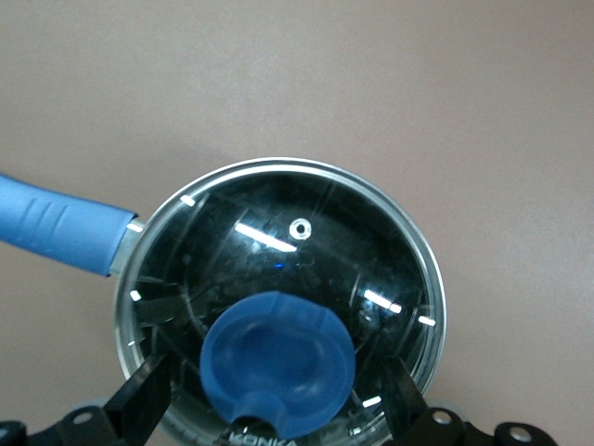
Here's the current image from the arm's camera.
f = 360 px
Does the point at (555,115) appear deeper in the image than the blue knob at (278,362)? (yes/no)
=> yes
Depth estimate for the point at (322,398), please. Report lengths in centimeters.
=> 15 cm
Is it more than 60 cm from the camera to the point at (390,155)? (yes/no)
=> no
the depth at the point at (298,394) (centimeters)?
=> 15 cm
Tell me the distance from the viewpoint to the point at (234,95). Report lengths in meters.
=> 0.26 m
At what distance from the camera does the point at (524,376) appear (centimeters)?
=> 28 cm
